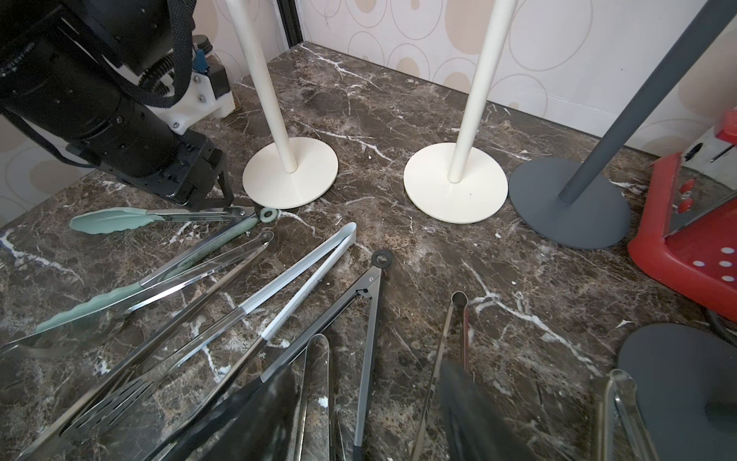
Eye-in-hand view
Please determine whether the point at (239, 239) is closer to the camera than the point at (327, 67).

yes

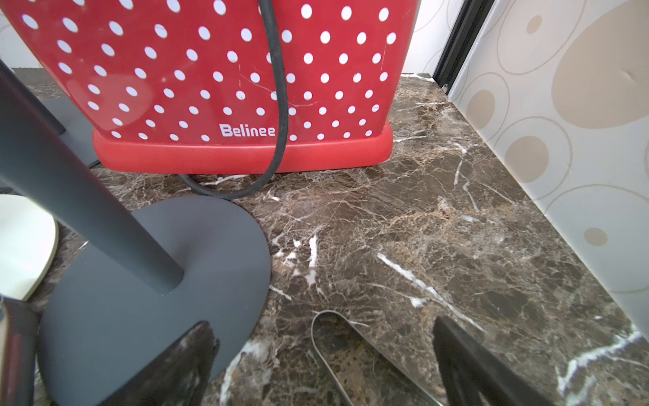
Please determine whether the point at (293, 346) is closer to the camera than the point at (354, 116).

yes

